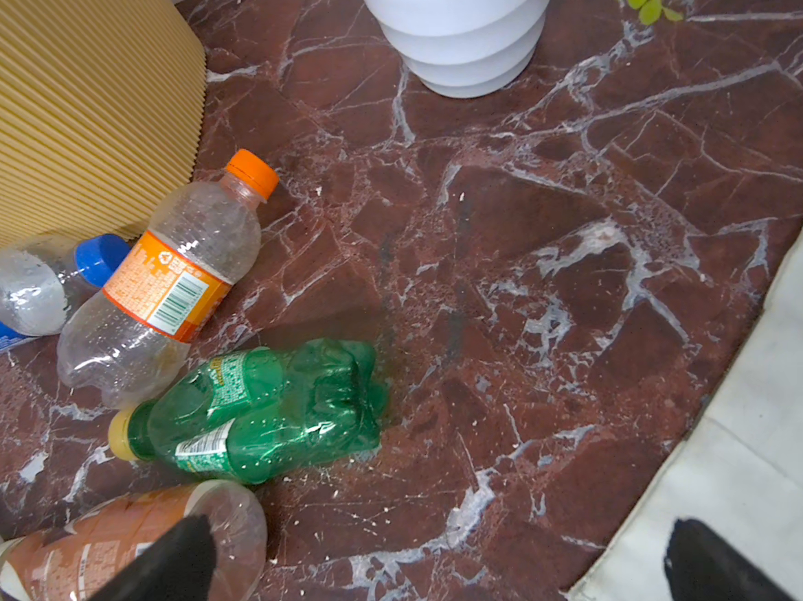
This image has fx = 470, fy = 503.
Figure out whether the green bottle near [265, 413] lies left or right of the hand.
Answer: left
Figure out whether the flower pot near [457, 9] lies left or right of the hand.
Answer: right
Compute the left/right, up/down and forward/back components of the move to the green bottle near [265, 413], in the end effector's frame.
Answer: left: 8.0 centimeters, down: 7.1 centimeters and forward: 11.4 centimeters
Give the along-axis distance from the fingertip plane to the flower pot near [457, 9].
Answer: approximately 20.6 centimeters
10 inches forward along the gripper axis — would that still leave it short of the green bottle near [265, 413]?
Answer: no
